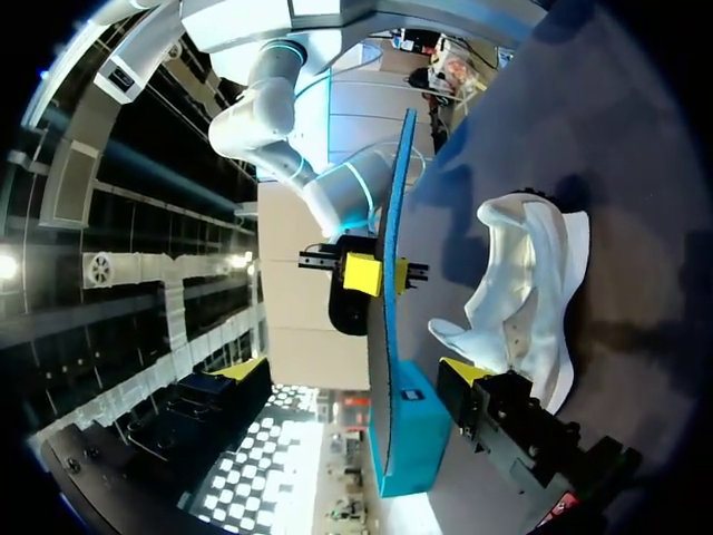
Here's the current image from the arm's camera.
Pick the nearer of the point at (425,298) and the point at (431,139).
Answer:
The point at (425,298) is closest.
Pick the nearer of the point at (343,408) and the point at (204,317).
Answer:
The point at (343,408) is closest.
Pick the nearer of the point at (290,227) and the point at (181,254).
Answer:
The point at (290,227) is closest.
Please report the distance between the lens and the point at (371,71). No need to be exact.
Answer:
7 feet.
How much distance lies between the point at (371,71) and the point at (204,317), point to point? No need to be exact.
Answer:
Best guess: 20 feet.
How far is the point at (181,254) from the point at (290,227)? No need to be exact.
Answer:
About 12 feet apart.
